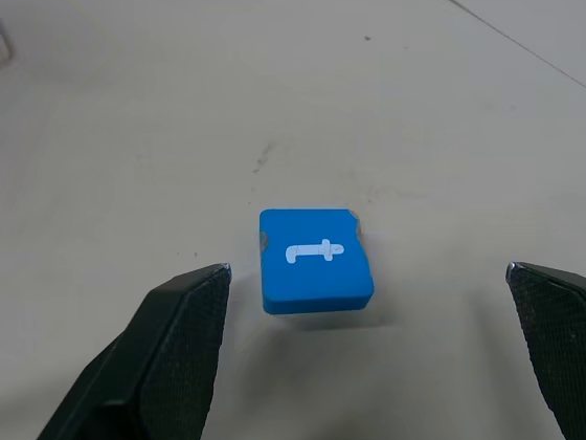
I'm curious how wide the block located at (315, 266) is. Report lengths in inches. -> 1.2 in
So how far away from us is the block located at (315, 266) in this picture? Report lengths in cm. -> 11.6 cm
